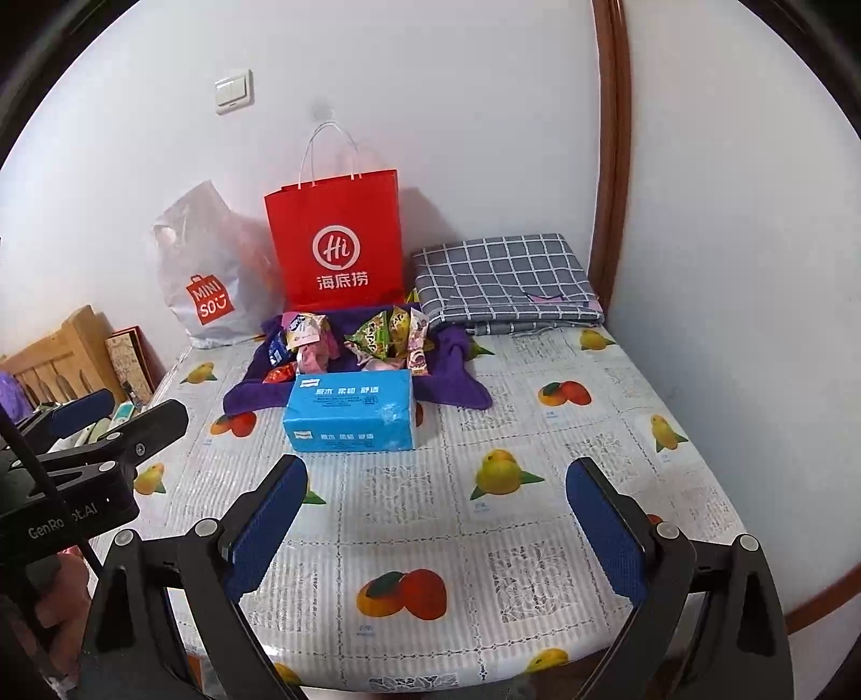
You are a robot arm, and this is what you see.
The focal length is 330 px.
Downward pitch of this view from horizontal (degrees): 36°
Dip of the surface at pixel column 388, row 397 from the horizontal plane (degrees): 5°
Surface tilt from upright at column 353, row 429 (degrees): 5°
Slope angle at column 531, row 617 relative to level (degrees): 0°
